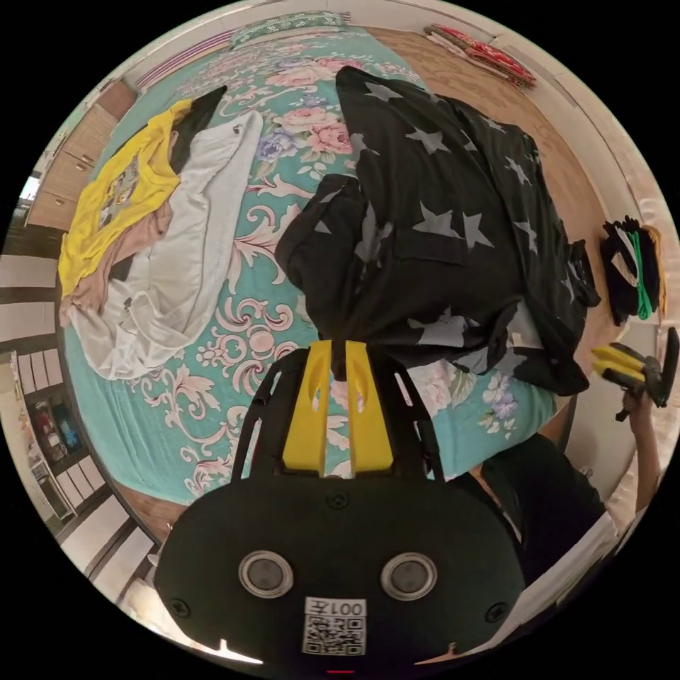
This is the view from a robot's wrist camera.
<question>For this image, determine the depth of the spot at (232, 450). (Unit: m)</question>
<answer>Roughly 0.26 m.</answer>
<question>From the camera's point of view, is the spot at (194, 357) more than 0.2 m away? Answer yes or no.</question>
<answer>Yes.</answer>
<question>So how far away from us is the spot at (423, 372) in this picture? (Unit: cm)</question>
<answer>It's 25 cm away.</answer>
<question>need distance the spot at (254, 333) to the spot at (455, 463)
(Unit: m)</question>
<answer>My estimate is 0.35 m.</answer>
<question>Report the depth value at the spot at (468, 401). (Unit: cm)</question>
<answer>It's about 25 cm away.</answer>
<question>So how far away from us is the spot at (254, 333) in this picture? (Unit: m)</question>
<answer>Maybe 0.24 m.</answer>
